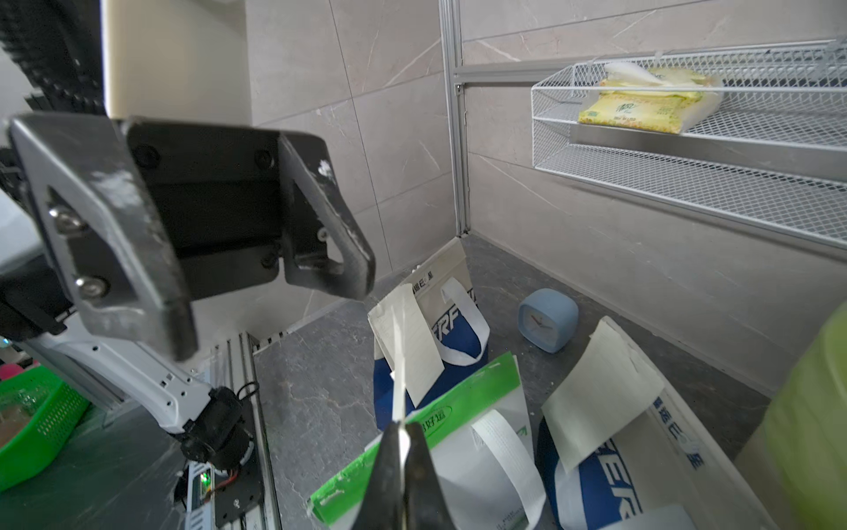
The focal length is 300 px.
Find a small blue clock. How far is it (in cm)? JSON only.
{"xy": [547, 321], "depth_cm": 54.0}
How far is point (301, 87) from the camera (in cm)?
63.0
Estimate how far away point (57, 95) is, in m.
0.134
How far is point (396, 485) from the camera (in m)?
0.067
